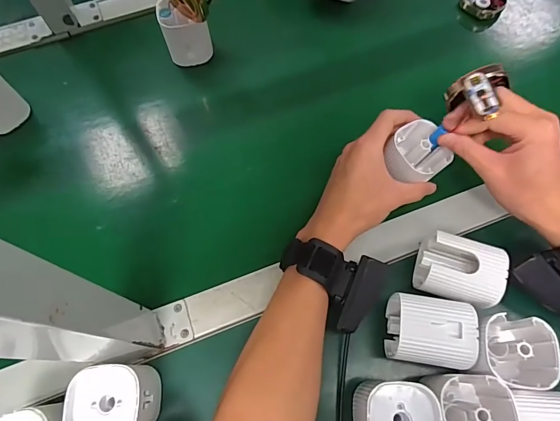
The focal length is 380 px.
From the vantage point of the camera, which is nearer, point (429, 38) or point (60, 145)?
point (60, 145)

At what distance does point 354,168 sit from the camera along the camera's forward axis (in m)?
0.348

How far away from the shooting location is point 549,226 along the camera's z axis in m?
0.330

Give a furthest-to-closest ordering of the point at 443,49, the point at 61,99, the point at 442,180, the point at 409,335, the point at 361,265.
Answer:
the point at 443,49
the point at 61,99
the point at 442,180
the point at 361,265
the point at 409,335

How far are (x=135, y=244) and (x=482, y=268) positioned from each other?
1.122ft

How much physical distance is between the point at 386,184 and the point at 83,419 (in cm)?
31.3

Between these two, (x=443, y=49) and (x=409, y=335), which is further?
(x=443, y=49)

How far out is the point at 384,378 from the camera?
0.346m

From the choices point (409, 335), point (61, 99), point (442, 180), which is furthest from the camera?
point (61, 99)

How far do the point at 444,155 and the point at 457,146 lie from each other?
2.2 centimetres

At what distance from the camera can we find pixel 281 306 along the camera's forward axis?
317 millimetres

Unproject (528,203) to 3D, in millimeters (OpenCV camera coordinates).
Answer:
(216, -6, 331)

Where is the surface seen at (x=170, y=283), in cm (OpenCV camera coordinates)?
(-12.1, 8.1, 42.0)

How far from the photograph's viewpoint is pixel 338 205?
0.347m

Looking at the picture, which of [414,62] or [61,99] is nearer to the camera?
[61,99]

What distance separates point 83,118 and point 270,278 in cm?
33.0

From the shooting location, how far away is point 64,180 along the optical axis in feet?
1.526

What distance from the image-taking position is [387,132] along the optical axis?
1.175ft

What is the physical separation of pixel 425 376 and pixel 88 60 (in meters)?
0.557

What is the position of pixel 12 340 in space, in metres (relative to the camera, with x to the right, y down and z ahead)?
(-0.220, 0.107, 0.310)

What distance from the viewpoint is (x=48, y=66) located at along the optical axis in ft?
1.650

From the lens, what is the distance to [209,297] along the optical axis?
0.374 meters

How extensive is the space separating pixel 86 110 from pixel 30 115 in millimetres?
64
